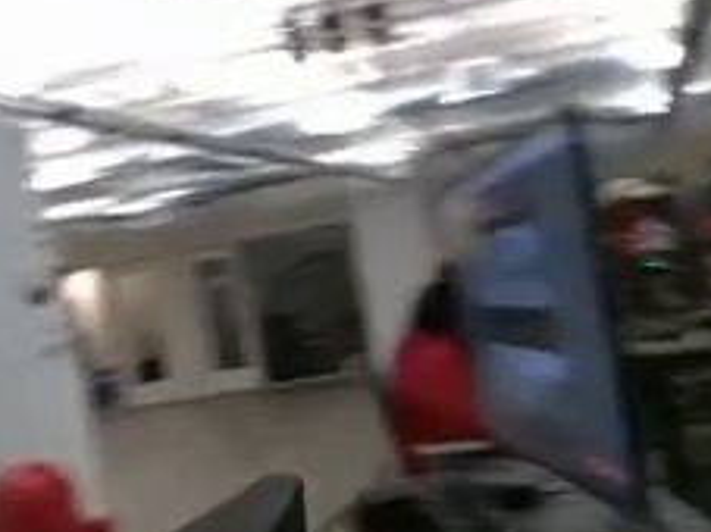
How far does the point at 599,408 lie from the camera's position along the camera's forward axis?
105.3 centimetres

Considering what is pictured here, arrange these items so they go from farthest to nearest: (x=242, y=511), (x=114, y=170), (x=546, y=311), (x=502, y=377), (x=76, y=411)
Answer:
(x=114, y=170) → (x=76, y=411) → (x=502, y=377) → (x=546, y=311) → (x=242, y=511)

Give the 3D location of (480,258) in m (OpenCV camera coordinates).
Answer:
(0.188, -0.009, 1.494)

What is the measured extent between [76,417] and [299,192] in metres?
1.763

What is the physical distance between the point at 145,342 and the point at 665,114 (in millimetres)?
3108

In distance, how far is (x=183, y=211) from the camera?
219.22 inches

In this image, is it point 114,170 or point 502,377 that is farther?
point 114,170

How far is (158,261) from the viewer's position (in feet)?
18.096

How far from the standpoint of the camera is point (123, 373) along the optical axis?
5.419 meters

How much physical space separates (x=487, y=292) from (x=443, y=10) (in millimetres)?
4188

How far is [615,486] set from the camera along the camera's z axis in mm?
1038

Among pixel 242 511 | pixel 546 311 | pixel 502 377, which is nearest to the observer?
pixel 242 511

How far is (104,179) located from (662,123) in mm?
3041

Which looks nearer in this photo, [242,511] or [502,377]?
[242,511]

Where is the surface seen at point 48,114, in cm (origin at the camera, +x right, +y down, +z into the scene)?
(-144.2, -70.9, 504.2)

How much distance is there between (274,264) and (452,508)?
5.019 m

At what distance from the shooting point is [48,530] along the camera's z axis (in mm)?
1856

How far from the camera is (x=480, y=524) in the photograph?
2.104ft

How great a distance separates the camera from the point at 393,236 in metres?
5.751

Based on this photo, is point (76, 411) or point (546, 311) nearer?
point (546, 311)

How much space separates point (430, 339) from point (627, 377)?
8.669 ft

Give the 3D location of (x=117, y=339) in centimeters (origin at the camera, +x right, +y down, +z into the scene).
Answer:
(-122.6, 39.6, 541.8)

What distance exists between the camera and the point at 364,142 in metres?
5.670
